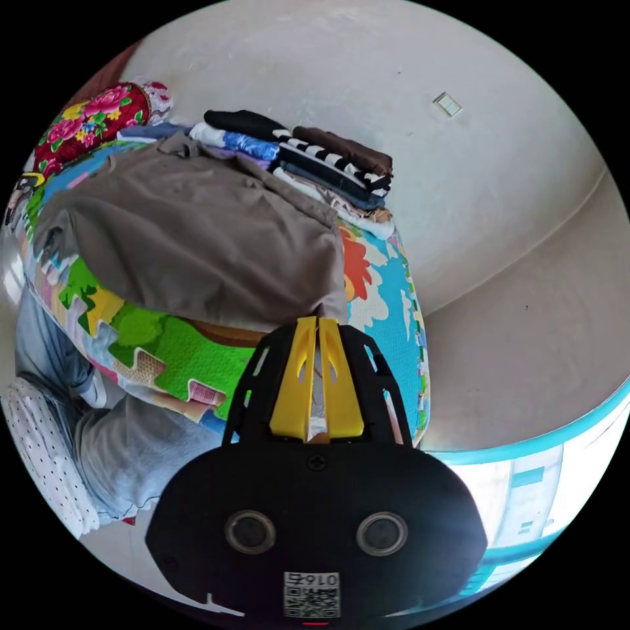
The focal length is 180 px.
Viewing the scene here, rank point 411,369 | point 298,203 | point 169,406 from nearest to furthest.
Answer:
point 169,406, point 411,369, point 298,203

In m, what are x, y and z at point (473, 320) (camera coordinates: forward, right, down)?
(1.336, 1.447, -0.007)

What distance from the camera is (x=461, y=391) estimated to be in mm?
1220

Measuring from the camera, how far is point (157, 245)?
28.5 centimetres

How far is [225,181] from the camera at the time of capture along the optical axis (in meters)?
0.470

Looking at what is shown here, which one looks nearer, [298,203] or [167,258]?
[167,258]

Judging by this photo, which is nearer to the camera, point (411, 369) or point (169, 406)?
point (169, 406)

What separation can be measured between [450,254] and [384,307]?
4.004 feet

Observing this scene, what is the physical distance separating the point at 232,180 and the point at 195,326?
54.0cm

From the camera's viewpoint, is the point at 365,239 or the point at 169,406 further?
the point at 365,239

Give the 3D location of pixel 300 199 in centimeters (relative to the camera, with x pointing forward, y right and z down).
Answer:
(59.1, -5.9, -44.7)

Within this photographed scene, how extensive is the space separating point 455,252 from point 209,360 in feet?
5.620

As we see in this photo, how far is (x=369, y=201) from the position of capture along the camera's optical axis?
673mm

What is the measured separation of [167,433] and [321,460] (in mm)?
346

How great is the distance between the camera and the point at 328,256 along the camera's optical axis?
0.499 meters

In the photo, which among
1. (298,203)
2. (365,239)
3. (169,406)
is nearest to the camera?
(169,406)

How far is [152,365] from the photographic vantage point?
0.215 m

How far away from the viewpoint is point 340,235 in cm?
64.7

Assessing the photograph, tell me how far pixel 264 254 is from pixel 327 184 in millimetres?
538

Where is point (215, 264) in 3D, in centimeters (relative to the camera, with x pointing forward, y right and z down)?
(33.0, -20.2, -11.3)

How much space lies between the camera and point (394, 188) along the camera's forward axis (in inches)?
37.99

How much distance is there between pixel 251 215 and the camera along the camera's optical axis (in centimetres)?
45.4

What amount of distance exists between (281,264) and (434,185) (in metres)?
1.226
